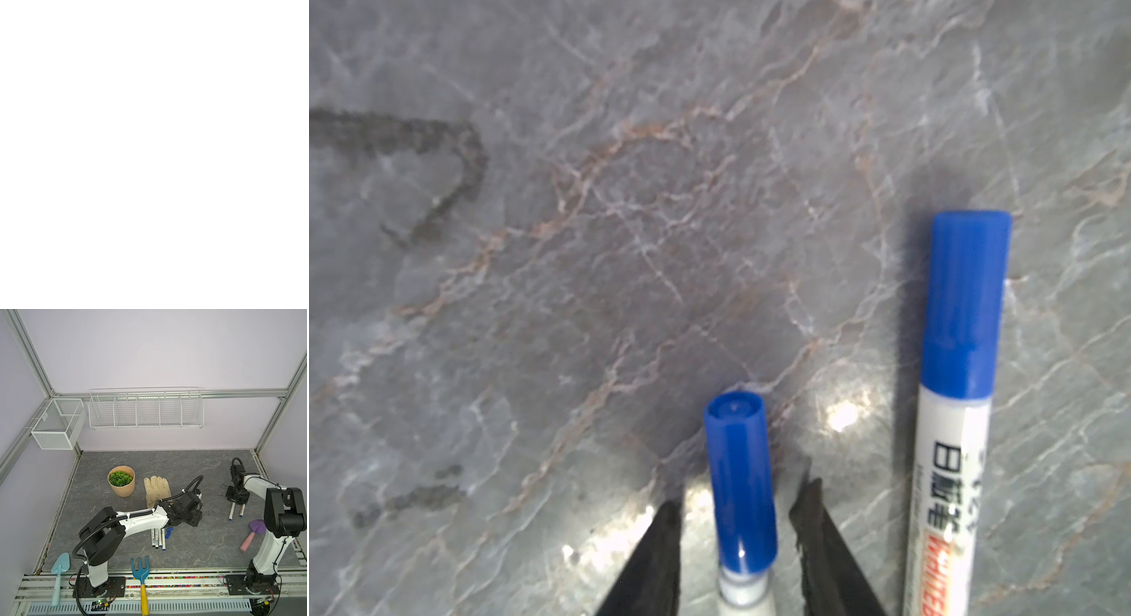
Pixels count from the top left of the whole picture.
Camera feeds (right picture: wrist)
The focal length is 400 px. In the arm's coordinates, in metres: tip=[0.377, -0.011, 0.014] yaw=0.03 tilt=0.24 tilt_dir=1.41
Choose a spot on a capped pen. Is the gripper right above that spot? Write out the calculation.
Capped pen: pixel (742, 482)
Going straight down, the gripper lands at: (736, 522)
Error right in the picture ≈ 0.001 m
Error up in the picture ≈ 0.018 m
Picture right, in the arm's axes = (cos(yaw), sin(yaw)) = (cos(0.03), sin(0.03)) = (1.000, 0.030)
Picture up, in the arm's axes = (-sin(yaw), cos(yaw)) = (-0.030, 1.000)
Move = error right · picture right + error up · picture up = 0.001 · (1.000, 0.030) + 0.018 · (-0.030, 1.000) = (0.000, 0.018) m
New position = tip + move = (0.377, -0.011) + (0.000, 0.018) = (0.377, 0.007) m
Length of the move = √(0.000² + 0.018²) = 0.018 m
Lined up (within 0.02 m)? 0.018 < 0.02, so yes
